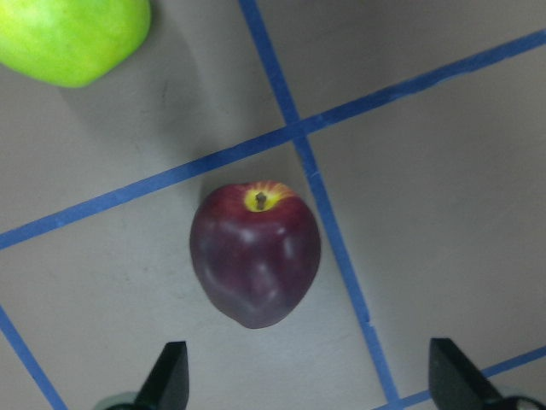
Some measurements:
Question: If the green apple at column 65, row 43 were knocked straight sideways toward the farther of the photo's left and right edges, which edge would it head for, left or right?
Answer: right

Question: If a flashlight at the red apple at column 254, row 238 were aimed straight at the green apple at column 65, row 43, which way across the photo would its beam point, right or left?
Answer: left

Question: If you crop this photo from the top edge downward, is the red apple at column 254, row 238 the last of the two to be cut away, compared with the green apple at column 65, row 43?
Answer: yes

